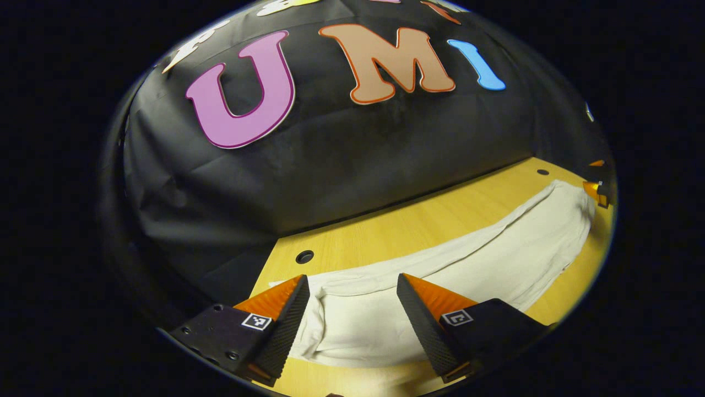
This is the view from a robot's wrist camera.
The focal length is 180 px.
* **proximity winner the spot at pixel (390, 75) vs the spot at pixel (247, 224):** The spot at pixel (390, 75)
* **the spot at pixel (410, 182) depth from viewpoint:** 0.447 metres
* **depth reading for the spot at pixel (284, 78):** 0.261 metres
* **closer one (the spot at pixel (232, 160), the spot at pixel (470, 140)):** The spot at pixel (232, 160)
